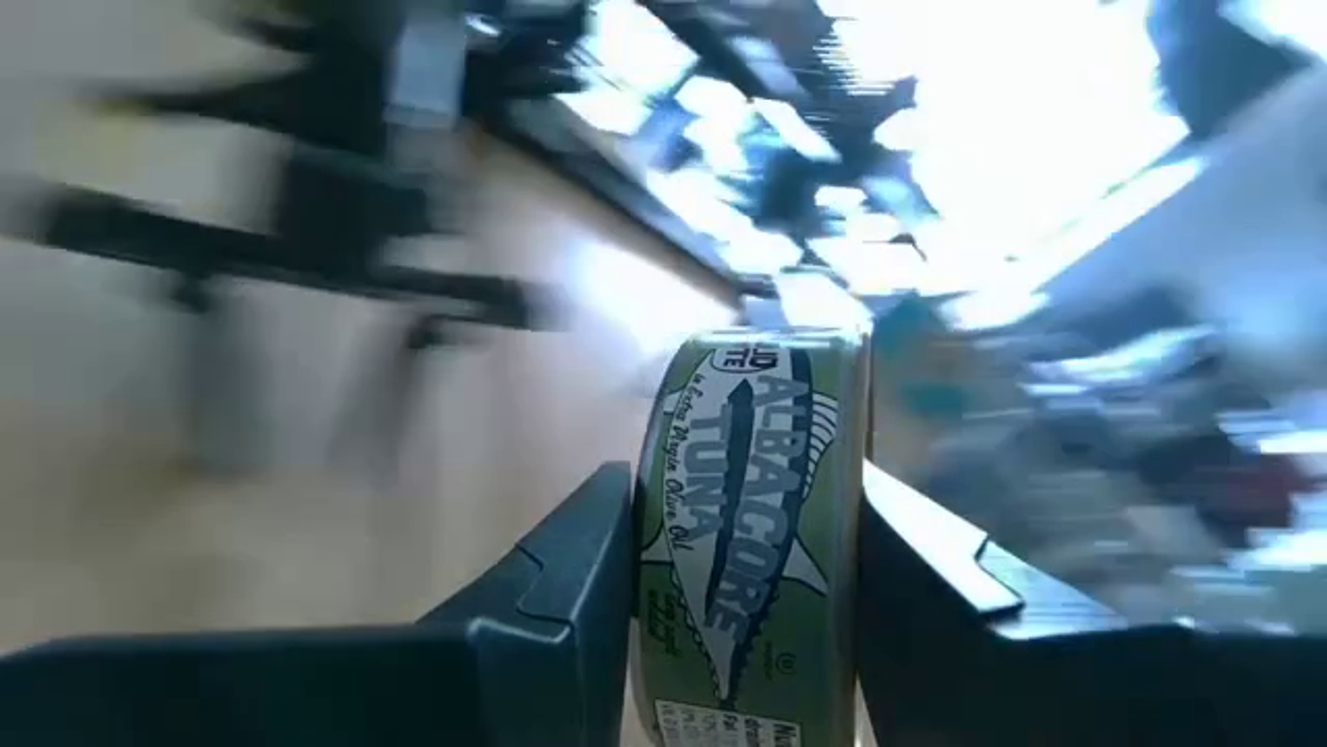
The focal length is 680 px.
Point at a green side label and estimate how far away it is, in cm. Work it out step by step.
Pixel: (726, 604)
Opposite edges: (638, 534), (855, 539)
Span in pixels = √((855 − 638)² + (539 − 534)²) = 217 px
Actual span ≈ 2.7 cm
Distance = focal length × actual span ÷ span in pixels = 680 × 2.7 ÷ 217 = 8.5 cm
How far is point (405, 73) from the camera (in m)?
0.244
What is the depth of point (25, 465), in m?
0.219
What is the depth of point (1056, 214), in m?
2.526
